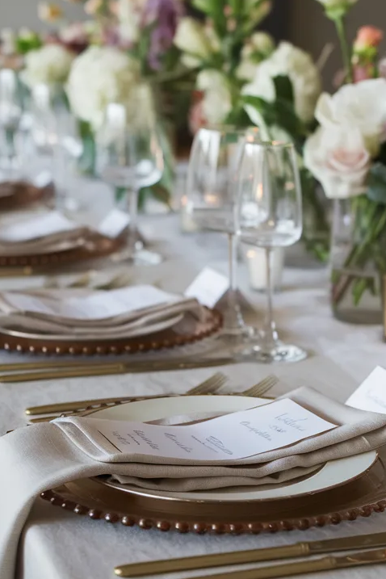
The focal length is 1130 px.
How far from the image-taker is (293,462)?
90 centimetres

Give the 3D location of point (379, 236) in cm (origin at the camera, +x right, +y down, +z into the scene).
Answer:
(25, -7, 150)

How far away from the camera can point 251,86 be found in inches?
68.3

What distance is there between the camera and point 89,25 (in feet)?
9.45

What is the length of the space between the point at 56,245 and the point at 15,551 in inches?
41.6

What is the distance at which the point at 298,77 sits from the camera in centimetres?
166

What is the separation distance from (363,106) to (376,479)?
0.63m

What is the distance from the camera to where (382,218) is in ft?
4.85

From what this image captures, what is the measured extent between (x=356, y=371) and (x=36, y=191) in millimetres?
1316

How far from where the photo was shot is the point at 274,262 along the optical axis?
168 cm

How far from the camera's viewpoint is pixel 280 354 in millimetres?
1346

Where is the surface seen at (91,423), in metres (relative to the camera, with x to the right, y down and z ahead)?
(-0.09, 0.11, 0.96)

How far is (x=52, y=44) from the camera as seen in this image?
2876mm

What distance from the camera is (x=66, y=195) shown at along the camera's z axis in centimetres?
254

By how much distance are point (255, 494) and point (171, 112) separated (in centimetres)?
172

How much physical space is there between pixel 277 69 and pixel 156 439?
86 cm

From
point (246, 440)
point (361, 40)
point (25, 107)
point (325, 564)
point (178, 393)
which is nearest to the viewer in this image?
point (325, 564)

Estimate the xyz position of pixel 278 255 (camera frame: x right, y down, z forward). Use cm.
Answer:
(13, -5, 169)

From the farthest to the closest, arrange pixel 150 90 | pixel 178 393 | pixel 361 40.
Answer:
1. pixel 150 90
2. pixel 361 40
3. pixel 178 393

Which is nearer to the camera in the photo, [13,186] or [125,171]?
[125,171]

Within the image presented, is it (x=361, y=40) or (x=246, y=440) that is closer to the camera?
(x=246, y=440)

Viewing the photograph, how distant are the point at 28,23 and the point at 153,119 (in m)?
4.83

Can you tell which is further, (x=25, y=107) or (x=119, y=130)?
(x=25, y=107)
